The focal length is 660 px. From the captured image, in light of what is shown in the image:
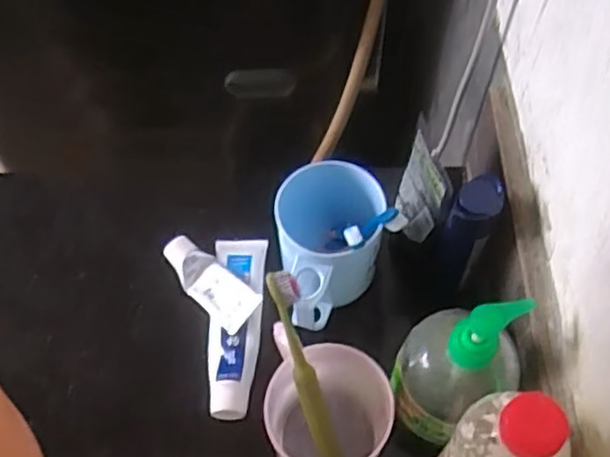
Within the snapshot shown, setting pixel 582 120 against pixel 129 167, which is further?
pixel 129 167

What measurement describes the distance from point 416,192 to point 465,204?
0.097m

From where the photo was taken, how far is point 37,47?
36.19 inches

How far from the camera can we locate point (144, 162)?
1.008 metres

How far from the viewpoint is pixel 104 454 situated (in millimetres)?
523

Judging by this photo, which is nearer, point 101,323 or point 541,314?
point 541,314

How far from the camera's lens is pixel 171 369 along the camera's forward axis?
55.1 centimetres

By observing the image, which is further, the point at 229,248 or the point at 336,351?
the point at 229,248

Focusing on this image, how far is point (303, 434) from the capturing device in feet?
1.647

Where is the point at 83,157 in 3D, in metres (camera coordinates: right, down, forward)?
(-0.326, -0.104, 0.992)

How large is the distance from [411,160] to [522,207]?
10.2 cm

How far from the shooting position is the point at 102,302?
22.63 inches

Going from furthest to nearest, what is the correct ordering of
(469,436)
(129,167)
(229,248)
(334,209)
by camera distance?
(129,167), (229,248), (334,209), (469,436)

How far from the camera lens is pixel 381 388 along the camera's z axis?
453 mm

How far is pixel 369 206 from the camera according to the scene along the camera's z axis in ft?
1.699

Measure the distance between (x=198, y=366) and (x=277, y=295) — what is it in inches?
6.45

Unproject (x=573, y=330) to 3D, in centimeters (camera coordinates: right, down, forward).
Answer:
(16.8, 6.4, 40.7)

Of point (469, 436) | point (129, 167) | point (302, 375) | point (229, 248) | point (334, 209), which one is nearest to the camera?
point (469, 436)

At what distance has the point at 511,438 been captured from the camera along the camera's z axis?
332 millimetres

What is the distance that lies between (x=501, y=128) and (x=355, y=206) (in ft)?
0.437

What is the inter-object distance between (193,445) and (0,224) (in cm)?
28.4

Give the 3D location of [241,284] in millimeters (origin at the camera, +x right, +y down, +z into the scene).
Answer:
(-54, 47, 560)

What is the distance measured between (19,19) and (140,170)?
10.08 inches
